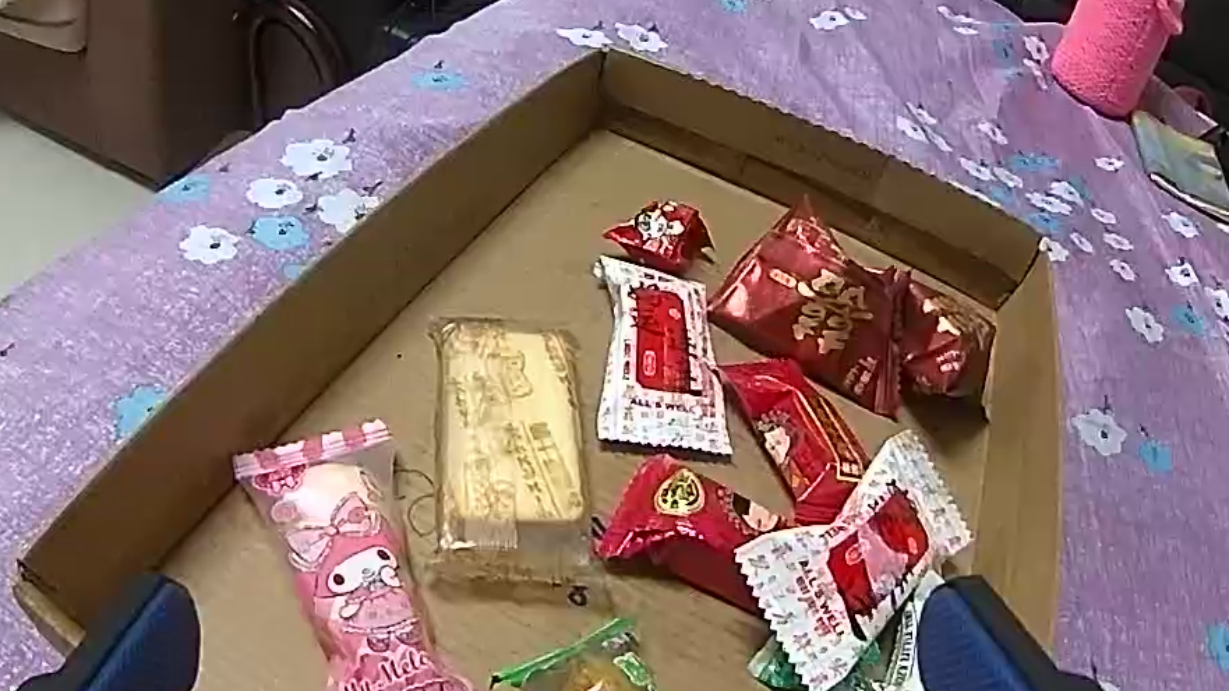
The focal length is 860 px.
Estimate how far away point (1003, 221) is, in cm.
30.8
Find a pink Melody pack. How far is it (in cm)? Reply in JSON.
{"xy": [381, 621], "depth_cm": 16.3}
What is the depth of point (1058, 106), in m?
0.525
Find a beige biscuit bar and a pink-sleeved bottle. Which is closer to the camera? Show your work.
Beige biscuit bar: pixel (507, 454), depth ≈ 21.6 cm
Pink-sleeved bottle: pixel (1127, 21), depth ≈ 49.3 cm
Comparison: 21.6 < 49.3
Answer: beige biscuit bar
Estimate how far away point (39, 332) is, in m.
0.221
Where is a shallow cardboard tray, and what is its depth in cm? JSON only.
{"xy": [318, 286], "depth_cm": 22.2}
